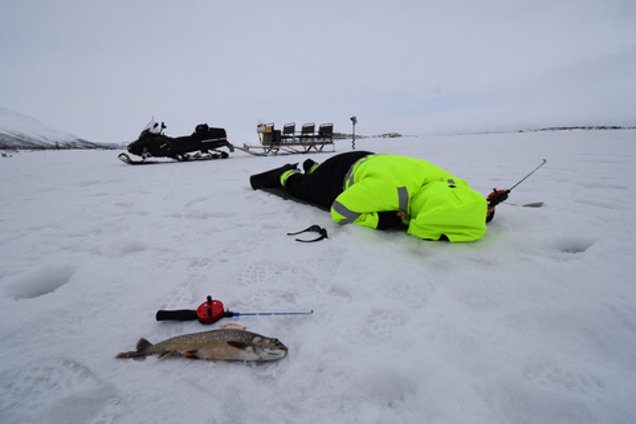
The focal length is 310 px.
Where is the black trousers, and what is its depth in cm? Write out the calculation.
Location: (323, 179)
Edges: (294, 196), (371, 153)
Size in pixels = √((371 − 294)² + (196 − 153)²) = 88 px
True size ≈ 54.5 cm
Depth = focal length × true size ÷ size in pixels = 310 × 54.5 ÷ 88 = 192.0 cm
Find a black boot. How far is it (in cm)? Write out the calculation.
Location: (270, 176)
Edges: (252, 186), (297, 164)
Size in pixels = √((297 − 252)² + (186 − 164)²) = 50 px
True size ≈ 40.3 cm
Depth = focal length × true size ÷ size in pixels = 310 × 40.3 ÷ 50 = 249.9 cm
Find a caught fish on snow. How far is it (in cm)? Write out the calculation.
Location: (213, 346)
Edges: (115, 357), (285, 346)
Size in pixels = √((285 − 115)² + (357 − 346)²) = 170 px
True size ≈ 46.6 cm
Depth = focal length × true size ÷ size in pixels = 310 × 46.6 ÷ 170 = 85.0 cm
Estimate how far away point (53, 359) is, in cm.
85.7
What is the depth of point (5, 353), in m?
0.870
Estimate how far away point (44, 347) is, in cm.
88.5
